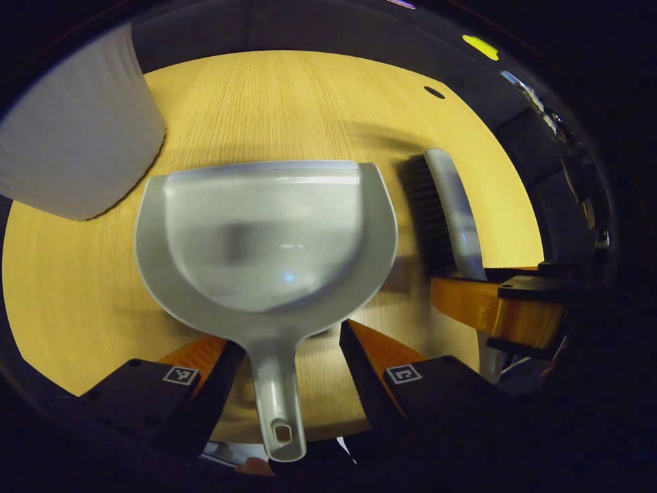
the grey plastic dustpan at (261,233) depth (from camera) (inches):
5.7
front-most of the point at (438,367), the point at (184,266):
point at (438,367)
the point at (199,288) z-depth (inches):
5.0
